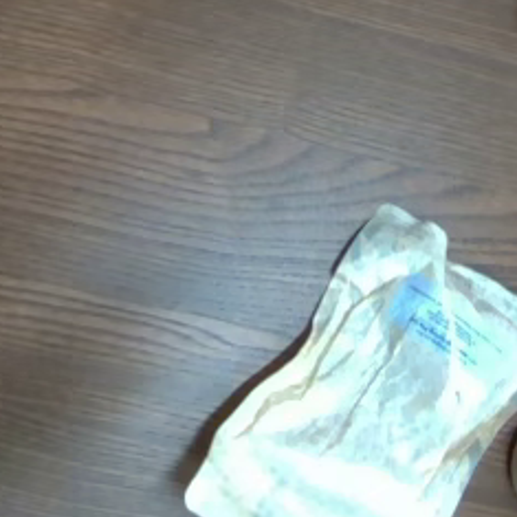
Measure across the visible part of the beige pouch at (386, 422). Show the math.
True span: about 12.2 cm
Edge pixels: (295, 357), (467, 479)
Span in the image = sqrt((467 - 295)^2 + (479 - 357)^2) = 211 px
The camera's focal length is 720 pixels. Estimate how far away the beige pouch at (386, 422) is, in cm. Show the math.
Depth = focal length * true span / span in the image = 720 * 12.2 / 211 = 41.6 cm
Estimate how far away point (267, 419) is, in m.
0.41
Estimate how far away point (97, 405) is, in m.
0.42
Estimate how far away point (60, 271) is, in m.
0.43
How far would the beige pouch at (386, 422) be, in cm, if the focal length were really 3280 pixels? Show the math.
Depth = focal length * true span / span in the image = 3280 * 12.2 / 211 = 189.6 cm
